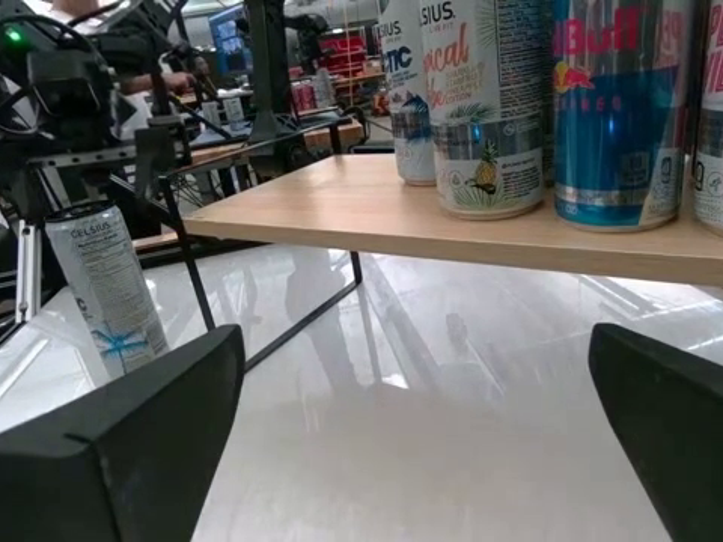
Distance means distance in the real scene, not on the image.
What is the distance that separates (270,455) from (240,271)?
0.366m

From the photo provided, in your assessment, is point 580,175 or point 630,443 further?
point 580,175

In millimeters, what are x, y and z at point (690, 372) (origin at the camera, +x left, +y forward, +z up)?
(-54, 78, -17)

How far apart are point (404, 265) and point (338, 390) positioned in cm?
23.2

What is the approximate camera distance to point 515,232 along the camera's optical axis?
0.229m

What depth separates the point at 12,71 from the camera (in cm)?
44.1

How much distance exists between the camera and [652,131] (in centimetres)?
19.2

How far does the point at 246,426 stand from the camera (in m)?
0.370

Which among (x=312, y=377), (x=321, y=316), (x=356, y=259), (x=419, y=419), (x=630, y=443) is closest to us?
(x=630, y=443)

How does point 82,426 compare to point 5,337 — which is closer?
point 82,426

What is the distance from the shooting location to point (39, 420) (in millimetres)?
66

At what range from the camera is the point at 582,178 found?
21.0cm

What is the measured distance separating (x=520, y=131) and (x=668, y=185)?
6.9 centimetres

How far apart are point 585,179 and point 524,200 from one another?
0.130 feet

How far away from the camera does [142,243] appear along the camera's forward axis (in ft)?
2.641

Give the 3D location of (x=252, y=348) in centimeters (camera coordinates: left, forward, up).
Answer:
(10.6, 47.5, -7.5)

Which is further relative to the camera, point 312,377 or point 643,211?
point 312,377

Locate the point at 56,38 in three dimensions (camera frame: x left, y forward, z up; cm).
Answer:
(28.6, 45.7, 21.8)

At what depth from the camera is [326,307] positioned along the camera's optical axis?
0.521 meters

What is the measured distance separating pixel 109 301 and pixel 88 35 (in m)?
0.292

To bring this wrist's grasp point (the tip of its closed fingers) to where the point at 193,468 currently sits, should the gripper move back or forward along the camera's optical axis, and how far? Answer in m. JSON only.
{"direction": "back", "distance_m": 0.025}

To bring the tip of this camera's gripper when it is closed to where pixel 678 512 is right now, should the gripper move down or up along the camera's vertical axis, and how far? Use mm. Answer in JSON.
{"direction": "down", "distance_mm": 22}

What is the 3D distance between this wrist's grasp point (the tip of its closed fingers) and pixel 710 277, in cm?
13.7

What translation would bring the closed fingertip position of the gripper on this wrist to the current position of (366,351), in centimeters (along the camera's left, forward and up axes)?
(0.8, 32.9, -5.4)

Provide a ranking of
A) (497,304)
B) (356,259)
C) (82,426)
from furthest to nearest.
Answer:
(356,259)
(497,304)
(82,426)

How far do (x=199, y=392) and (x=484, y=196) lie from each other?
0.637 feet

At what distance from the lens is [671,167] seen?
20.0cm
